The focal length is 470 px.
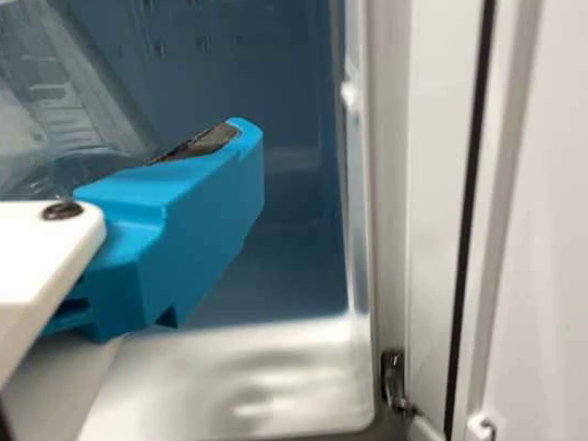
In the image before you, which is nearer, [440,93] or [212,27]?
[440,93]

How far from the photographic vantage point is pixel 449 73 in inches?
5.31

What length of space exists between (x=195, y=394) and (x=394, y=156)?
18.5cm

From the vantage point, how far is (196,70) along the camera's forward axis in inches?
13.84

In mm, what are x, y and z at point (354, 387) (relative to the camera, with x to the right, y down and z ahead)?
(33, 92, 259)

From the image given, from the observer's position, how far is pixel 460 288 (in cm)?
15.7

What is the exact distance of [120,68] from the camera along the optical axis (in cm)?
34.9

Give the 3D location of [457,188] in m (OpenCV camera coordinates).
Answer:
(0.049, -0.009, 0.144)

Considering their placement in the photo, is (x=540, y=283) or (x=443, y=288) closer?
(x=540, y=283)

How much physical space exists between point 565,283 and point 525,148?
0.04m

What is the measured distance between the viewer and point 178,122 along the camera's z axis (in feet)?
1.20

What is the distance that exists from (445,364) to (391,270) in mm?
40

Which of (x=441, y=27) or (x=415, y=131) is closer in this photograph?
(x=441, y=27)

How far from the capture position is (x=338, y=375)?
269 millimetres

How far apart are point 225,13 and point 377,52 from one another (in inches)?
8.38

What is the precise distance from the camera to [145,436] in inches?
9.91

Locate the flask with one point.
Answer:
(41, 96)

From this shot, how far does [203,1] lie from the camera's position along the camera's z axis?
0.33 metres
